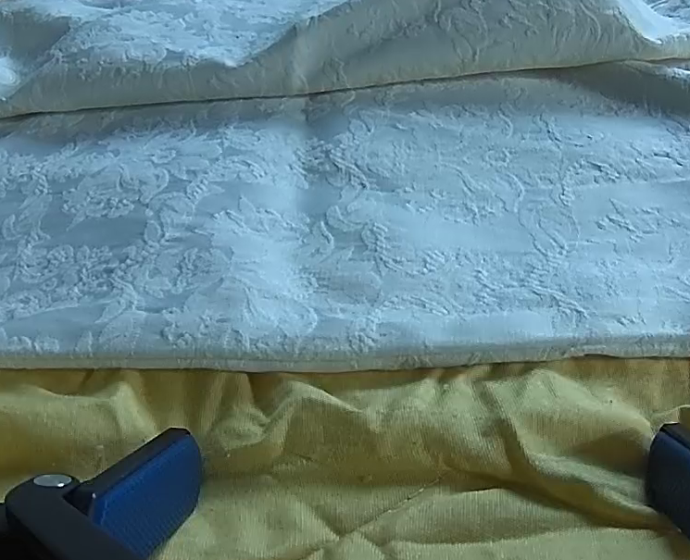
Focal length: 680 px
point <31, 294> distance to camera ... 18.8 cm
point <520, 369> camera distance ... 15.8 cm
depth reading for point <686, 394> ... 15.1 cm
